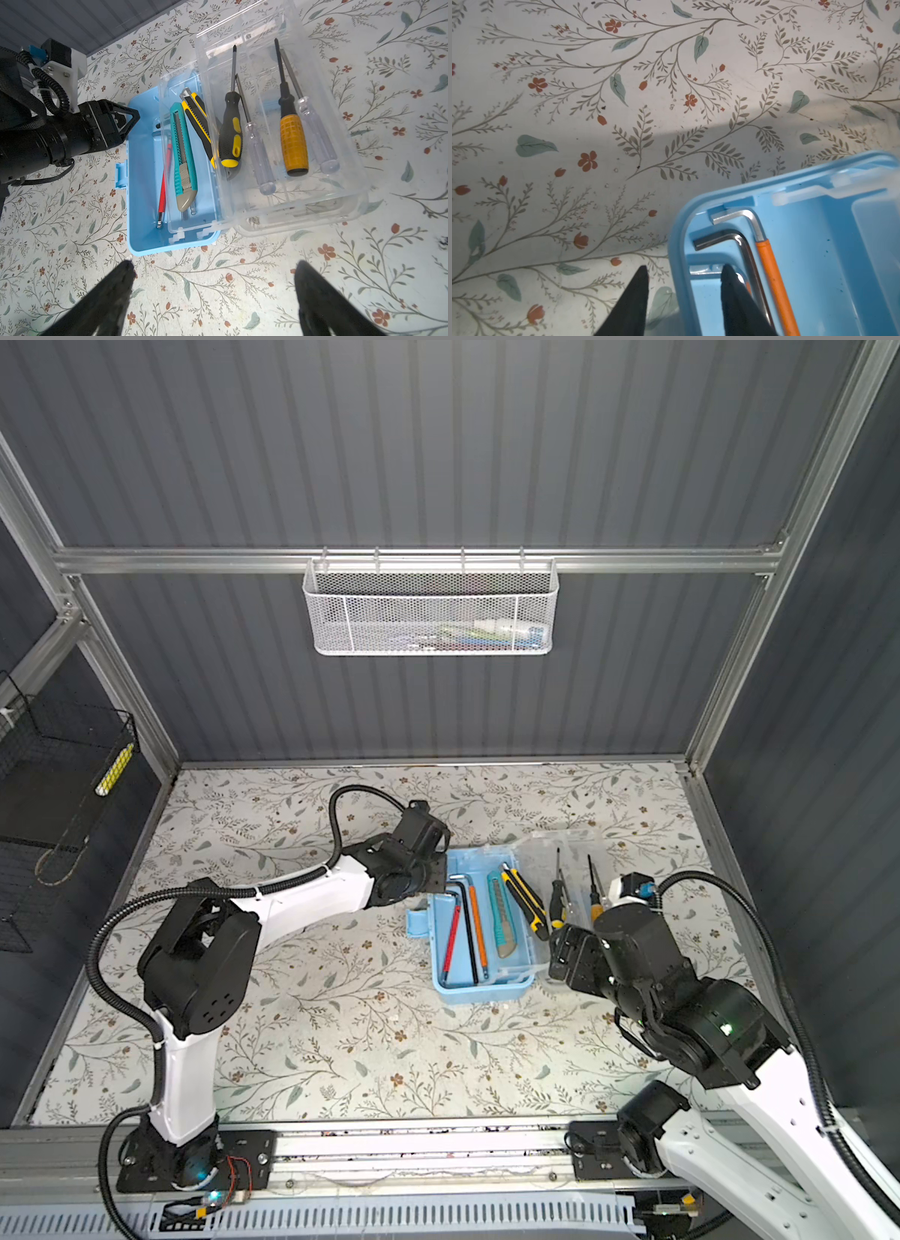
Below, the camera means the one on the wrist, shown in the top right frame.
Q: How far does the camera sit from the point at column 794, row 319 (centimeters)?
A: 14.8 centimeters or so.
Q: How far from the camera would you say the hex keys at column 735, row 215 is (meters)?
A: Roughly 0.161 meters.
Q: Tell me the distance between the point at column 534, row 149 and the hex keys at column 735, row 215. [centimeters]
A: Around 17.7 centimeters.
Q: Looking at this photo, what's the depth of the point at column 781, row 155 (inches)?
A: 7.2 inches or so.
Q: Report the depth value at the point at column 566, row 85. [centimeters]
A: About 17.7 centimeters.
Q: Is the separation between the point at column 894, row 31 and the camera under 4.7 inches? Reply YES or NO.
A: NO
